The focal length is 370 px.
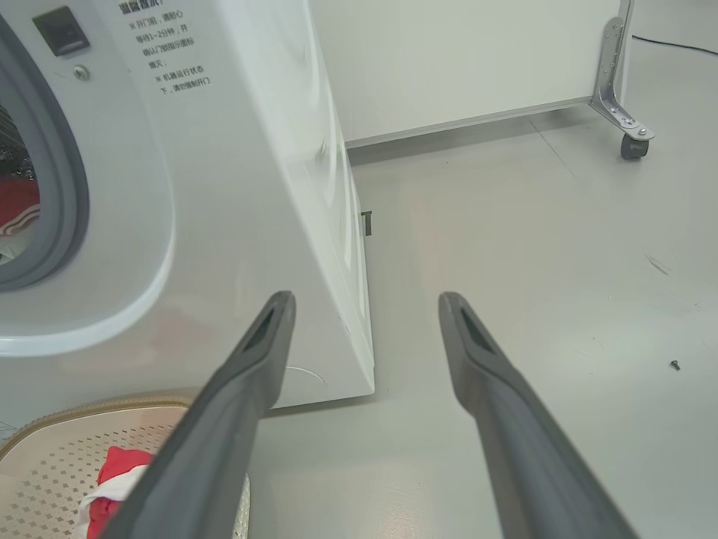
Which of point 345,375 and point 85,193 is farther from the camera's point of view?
point 345,375

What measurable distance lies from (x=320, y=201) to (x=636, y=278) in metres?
0.475

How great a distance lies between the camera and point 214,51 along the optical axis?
173 millimetres

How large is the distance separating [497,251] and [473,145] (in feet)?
1.134

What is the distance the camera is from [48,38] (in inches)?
6.91

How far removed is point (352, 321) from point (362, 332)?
0.055 metres

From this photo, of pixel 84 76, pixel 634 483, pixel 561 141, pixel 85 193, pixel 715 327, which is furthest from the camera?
pixel 561 141

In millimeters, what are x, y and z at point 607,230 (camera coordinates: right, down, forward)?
(394, -61, 590)

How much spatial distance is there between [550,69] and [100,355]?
33.99 inches

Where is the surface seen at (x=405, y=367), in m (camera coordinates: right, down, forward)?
(0.060, 0.129, 0.487)

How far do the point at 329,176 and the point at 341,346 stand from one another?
175mm

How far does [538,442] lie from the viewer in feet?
0.202

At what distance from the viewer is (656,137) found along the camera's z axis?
738 millimetres

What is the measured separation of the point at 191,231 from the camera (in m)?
0.247

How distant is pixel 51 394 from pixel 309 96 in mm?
424

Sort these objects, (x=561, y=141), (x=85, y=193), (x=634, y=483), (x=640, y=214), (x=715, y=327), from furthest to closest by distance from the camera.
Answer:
(x=561, y=141) > (x=640, y=214) > (x=715, y=327) > (x=634, y=483) > (x=85, y=193)

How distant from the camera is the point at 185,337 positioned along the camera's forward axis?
0.329 m

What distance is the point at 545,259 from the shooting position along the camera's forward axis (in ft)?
1.887

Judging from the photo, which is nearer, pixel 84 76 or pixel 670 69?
pixel 84 76

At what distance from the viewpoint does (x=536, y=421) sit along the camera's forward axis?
0.214ft

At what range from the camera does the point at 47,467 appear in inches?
15.39

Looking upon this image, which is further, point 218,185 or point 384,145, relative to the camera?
point 384,145

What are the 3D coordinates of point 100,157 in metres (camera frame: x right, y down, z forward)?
(-0.162, -0.070, 0.223)
